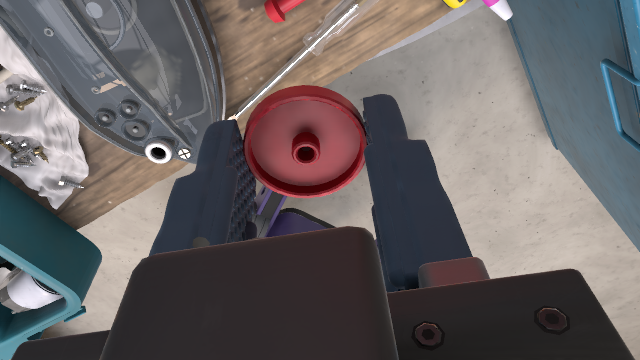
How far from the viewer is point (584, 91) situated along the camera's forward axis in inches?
26.03

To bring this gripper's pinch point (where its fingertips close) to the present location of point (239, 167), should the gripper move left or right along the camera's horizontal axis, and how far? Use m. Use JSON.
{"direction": "left", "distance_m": 0.020}

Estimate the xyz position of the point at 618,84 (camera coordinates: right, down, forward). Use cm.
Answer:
(34.6, -11.1, 52.6)

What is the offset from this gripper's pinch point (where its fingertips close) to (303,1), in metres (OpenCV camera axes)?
(-0.006, -0.100, 0.130)

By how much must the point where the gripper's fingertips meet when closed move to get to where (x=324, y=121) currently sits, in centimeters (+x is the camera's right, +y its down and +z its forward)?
(0.6, -0.6, -0.7)

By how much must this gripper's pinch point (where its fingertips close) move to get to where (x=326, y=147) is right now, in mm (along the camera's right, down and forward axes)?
(7, 2, -1)

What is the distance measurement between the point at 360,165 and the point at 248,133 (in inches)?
1.56

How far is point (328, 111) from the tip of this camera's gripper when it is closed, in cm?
1.5

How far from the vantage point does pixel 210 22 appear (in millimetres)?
301

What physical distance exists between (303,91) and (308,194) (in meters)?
0.04

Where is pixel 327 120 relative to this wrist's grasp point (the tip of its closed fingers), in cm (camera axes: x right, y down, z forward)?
(0.7, -0.7, -0.7)

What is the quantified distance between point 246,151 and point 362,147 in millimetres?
39

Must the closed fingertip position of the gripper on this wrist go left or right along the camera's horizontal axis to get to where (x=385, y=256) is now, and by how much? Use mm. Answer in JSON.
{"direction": "right", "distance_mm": 19}

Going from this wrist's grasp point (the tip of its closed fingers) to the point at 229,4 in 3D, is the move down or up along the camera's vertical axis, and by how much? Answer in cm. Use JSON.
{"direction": "up", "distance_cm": 10.1}

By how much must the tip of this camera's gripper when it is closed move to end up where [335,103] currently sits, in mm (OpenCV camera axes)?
(10, -11, -17)

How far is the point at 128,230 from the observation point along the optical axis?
4.151ft

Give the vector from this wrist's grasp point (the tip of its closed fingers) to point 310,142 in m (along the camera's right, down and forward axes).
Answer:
(0.002, 0.001, -0.010)

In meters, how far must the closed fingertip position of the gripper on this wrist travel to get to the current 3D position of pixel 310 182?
0.02

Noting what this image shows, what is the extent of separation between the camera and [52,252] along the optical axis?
0.38 meters

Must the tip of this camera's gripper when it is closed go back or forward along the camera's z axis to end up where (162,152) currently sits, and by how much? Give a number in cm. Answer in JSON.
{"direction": "forward", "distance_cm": 13.3}
